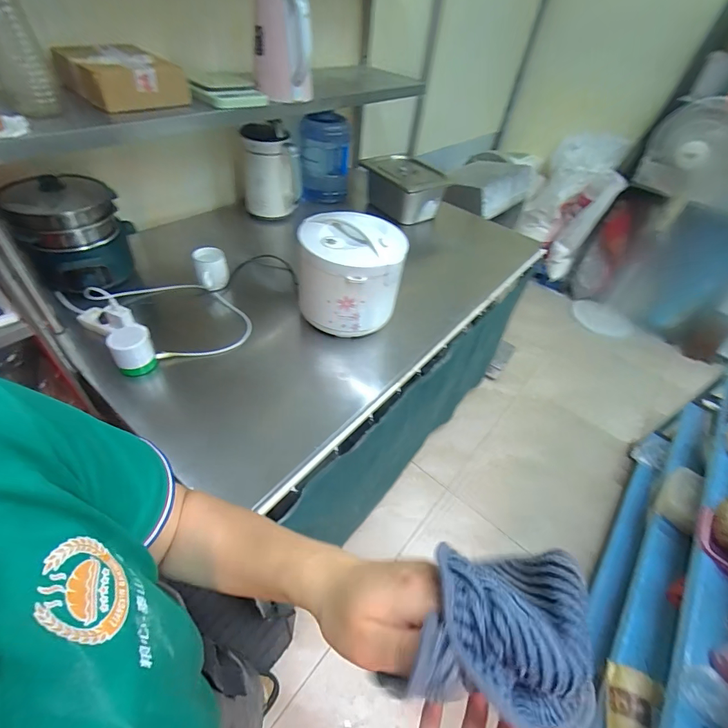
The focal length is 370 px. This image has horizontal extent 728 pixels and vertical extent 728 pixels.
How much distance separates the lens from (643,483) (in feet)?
4.752

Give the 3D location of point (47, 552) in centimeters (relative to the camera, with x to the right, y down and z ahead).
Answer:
(-16.6, 9.9, 19.5)

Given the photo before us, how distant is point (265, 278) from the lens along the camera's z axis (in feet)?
4.055

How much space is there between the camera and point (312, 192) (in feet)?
5.383

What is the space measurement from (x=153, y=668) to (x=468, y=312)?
1.050 metres

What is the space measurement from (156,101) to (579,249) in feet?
8.030

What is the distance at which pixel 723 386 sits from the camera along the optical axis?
54.13 inches

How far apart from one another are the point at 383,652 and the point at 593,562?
1496 millimetres

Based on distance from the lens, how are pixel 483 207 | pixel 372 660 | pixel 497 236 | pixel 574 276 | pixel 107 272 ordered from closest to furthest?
pixel 372 660 → pixel 107 272 → pixel 497 236 → pixel 483 207 → pixel 574 276

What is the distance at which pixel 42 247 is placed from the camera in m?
0.902

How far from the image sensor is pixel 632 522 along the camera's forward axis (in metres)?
1.297

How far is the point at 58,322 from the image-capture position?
88.2 cm

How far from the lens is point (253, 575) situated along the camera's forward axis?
0.950 feet

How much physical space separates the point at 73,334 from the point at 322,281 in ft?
1.998

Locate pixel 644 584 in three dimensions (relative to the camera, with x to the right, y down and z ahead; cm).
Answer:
(80.3, 63.1, 106.4)

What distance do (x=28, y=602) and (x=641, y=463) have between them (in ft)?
6.333

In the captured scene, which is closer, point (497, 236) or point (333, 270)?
point (333, 270)

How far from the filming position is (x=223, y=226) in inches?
55.64

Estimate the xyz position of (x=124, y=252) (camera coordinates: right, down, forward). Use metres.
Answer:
(-0.653, -0.304, 1.012)

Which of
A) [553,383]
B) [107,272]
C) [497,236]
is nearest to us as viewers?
[107,272]

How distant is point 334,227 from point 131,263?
587mm

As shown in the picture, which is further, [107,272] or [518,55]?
[518,55]
